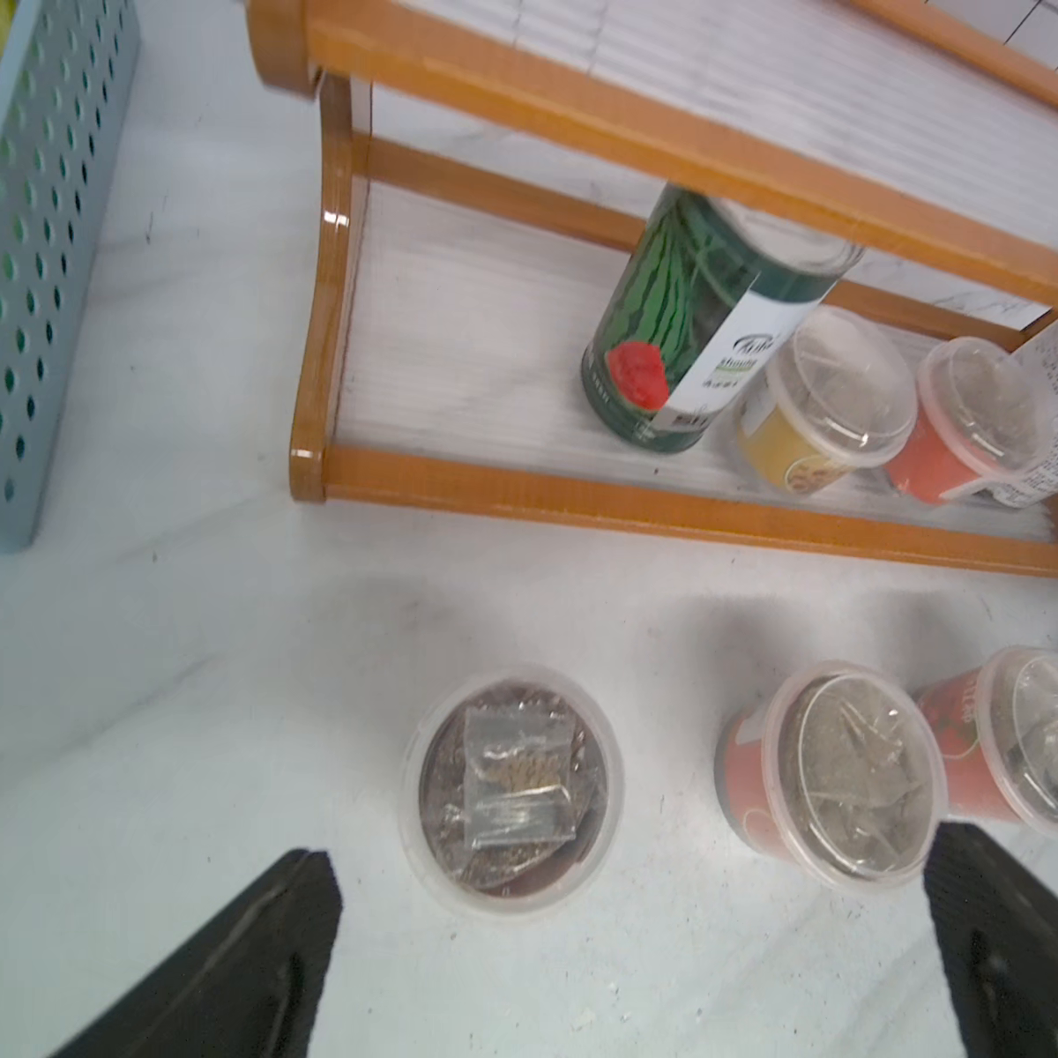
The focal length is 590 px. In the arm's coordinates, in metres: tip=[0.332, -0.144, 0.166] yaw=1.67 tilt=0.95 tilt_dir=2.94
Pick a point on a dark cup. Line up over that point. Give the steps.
Dark cup: at (511, 790)
Where the gripper would land: (474, 843)
Offset right in the picture ≈ 0.011 m
Offset up in the picture ≈ 0.013 m
Picture right, in the arm's axes = (cos(yaw), sin(yaw)) = (cos(1.67), sin(1.67)) = (-0.099, 0.995)
Picture up, in the arm's axes = (-sin(yaw), cos(yaw)) = (-0.995, -0.099)
Move = offset right · picture right + offset up · picture up = 0.011 · (-0.099, 0.995) + 0.013 · (-0.995, -0.099) = (-0.014, 0.010) m
New position = tip + move = (0.332, -0.144) + (-0.014, 0.010) = (0.318, -0.134) m
Length of the move = √((-0.014)² + 0.010²) = 0.017 m
Lined up already (within 0.02 m)? 0.017 < 0.02, so yes
